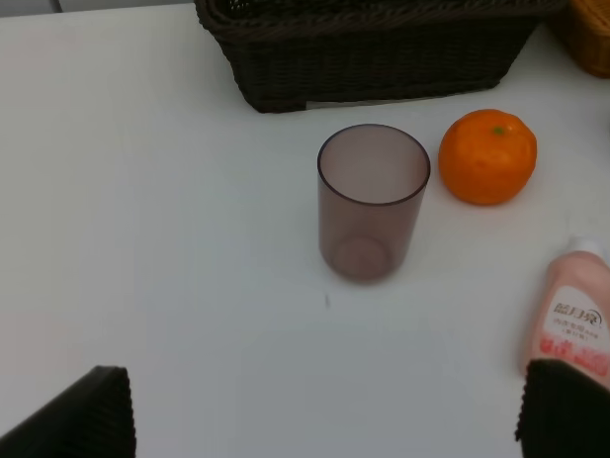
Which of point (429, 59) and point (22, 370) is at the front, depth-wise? point (22, 370)
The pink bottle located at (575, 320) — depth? 39.2 centimeters
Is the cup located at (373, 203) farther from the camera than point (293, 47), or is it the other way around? point (293, 47)
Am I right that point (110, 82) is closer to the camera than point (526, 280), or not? no
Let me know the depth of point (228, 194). 49.2 centimeters
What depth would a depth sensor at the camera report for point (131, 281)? 43.6 centimeters
